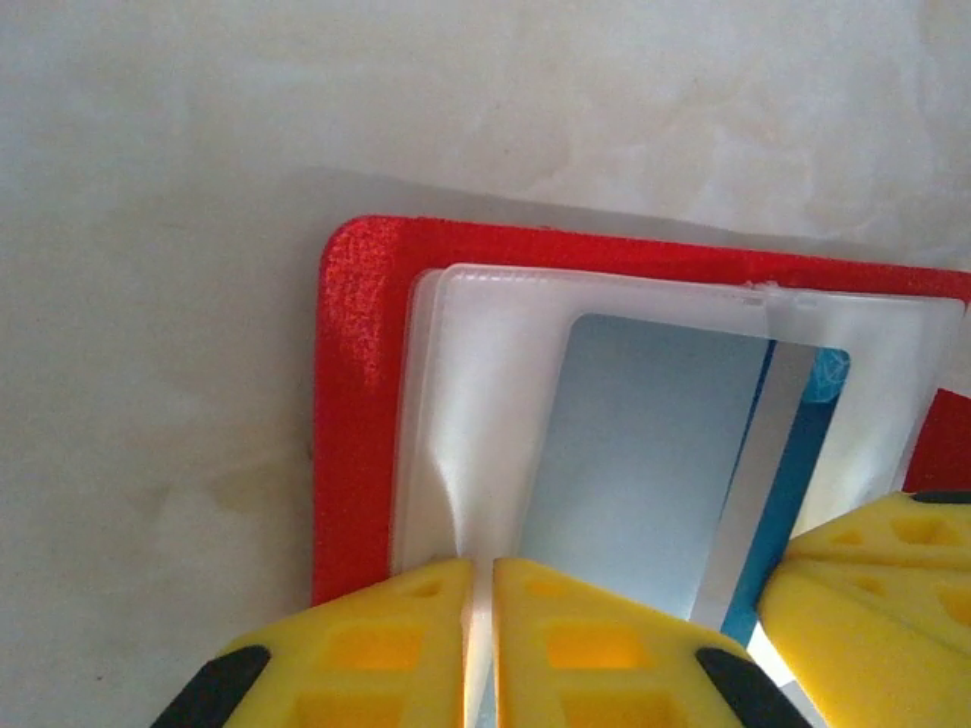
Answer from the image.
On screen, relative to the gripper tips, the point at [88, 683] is lower.
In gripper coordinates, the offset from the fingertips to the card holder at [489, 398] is 0.001 m right, 0.032 m up and 0.003 m forward.
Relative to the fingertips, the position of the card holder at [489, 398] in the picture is higher.
